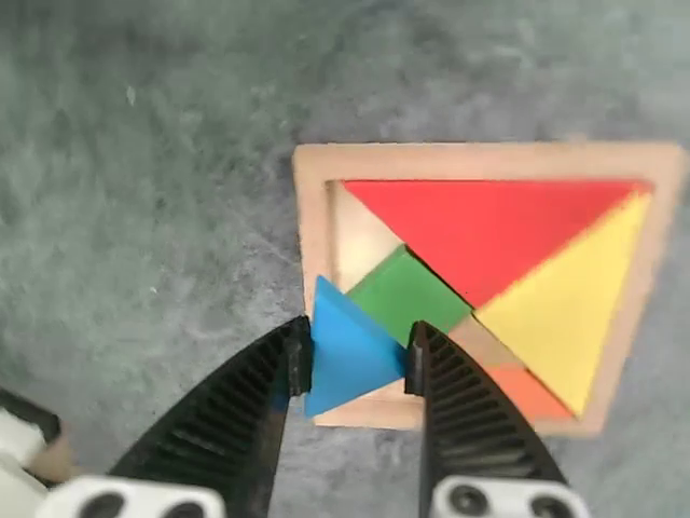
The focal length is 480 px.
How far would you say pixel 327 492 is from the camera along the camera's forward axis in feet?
0.786

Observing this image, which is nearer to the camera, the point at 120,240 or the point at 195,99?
the point at 195,99

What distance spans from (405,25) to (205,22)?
0.194ft

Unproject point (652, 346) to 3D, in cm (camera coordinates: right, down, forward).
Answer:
(11.7, 3.5, 19.3)

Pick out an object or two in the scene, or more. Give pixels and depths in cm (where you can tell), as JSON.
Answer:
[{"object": "square wooden tray", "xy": [474, 157], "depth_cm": 15.2}, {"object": "large red triangle", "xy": [485, 227], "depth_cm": 16.0}, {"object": "yellow triangle", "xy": [571, 303], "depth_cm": 17.3}, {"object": "green square", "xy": [404, 297], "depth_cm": 17.4}, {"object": "blue triangle", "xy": [345, 357]}]

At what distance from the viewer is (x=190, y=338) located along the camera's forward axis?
0.198 metres

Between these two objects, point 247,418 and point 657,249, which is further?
point 657,249

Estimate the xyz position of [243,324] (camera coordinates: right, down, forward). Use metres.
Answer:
(-0.045, 0.026, 0.194)

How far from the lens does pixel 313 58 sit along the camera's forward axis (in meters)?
0.148

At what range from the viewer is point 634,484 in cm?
22.9

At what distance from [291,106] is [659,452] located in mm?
217

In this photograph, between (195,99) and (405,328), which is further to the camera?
(405,328)

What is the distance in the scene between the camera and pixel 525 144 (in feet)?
0.510

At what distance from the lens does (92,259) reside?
0.182m

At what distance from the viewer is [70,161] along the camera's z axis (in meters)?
0.164

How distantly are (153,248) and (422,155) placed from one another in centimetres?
10.3

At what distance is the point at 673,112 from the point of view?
0.498 feet

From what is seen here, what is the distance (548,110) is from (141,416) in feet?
0.676
